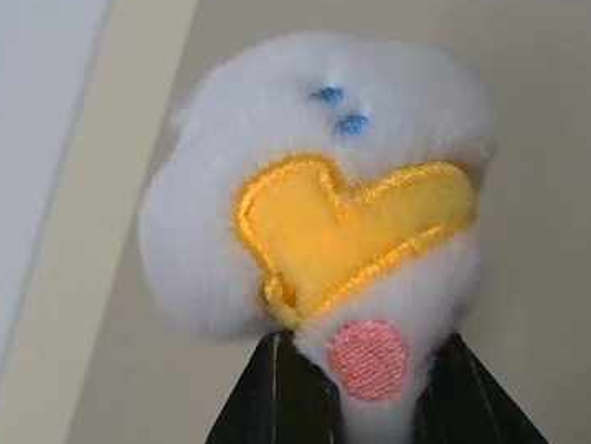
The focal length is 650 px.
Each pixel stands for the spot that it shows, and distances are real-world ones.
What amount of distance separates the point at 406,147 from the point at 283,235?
18 millimetres

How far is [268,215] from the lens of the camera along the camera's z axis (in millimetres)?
77

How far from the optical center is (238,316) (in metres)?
0.080

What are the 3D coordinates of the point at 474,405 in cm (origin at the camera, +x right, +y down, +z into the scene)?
(1.9, 1.9, 6.7)

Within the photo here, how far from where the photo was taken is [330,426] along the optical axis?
0.210ft

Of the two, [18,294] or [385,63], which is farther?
[18,294]

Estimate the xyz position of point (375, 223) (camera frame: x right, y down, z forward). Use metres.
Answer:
(0.009, 0.000, 0.074)

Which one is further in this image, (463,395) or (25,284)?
(25,284)

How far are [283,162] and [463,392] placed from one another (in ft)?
0.111

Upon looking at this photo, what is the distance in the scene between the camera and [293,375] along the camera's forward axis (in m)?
0.069

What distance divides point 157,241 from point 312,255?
0.022 m

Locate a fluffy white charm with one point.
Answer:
(322, 185)

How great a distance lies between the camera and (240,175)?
80mm

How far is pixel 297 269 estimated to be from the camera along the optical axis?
7.4cm

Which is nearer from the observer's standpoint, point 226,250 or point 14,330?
point 226,250

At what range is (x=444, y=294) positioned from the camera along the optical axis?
7.2cm

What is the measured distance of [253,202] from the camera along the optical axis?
79 mm
